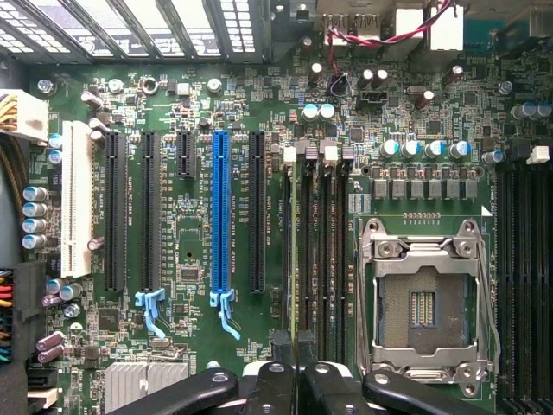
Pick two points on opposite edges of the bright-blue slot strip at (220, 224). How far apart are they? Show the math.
True size ≈ 9.0 cm
Edge pixels: (220, 293), (221, 131)
Size in the image = √((221 − 220)² + (293 − 131)²) = 162 px
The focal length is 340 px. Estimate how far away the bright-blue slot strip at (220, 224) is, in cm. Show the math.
Distance from the camera = focal length × true size ÷ size in the image = 340 × 9.0 ÷ 162 = 18.9 cm
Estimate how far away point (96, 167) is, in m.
0.198
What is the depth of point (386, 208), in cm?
19.8
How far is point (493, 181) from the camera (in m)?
0.198
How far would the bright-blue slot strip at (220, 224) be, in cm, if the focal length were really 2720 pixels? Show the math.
Distance from the camera = focal length × true size ÷ size in the image = 2720 × 9.0 ÷ 162 = 151.1 cm
